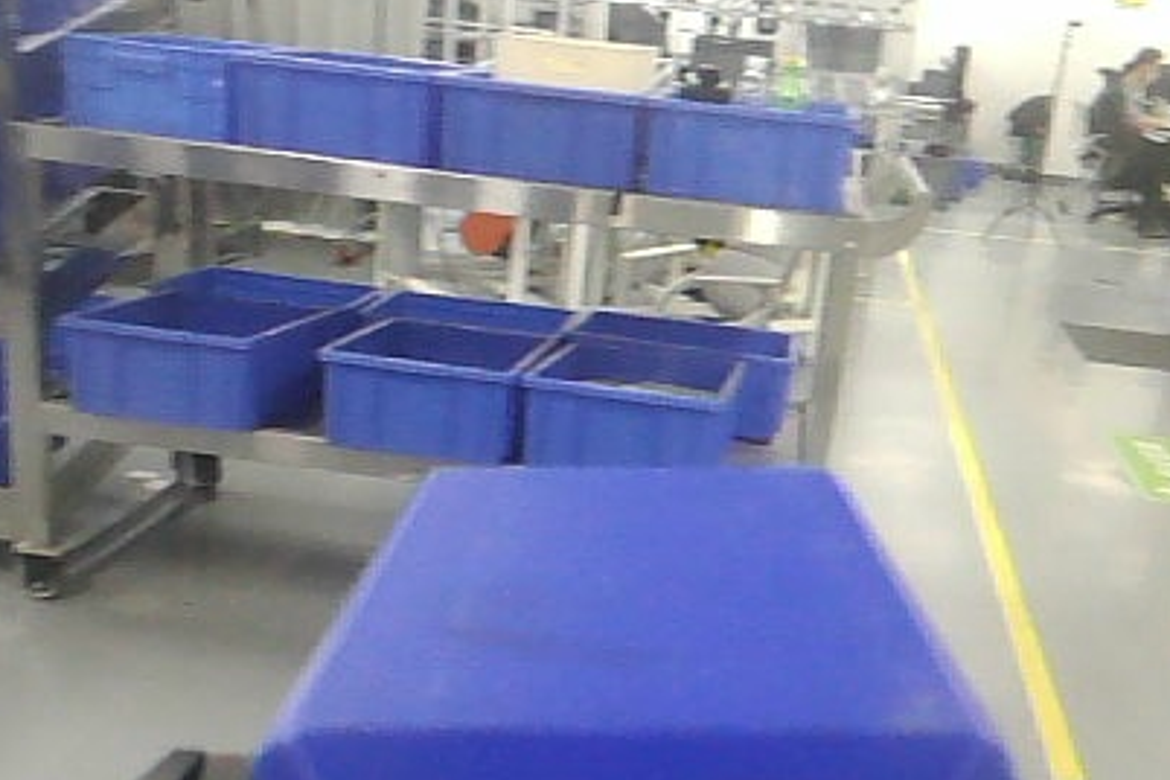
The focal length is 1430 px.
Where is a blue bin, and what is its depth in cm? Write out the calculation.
Location: (504, 129)
Edge pixels: (445, 121), (641, 145)
Size in pixels = √((641 − 445)² + (145 − 121)²) = 197 px
Physical size ≈ 33.2 cm
Distance = focal length × physical size / size in pixels = 1430 × 33.2 / 197 = 241.0 cm
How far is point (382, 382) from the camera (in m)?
2.41
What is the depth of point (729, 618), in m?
0.10
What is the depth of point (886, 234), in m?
2.30
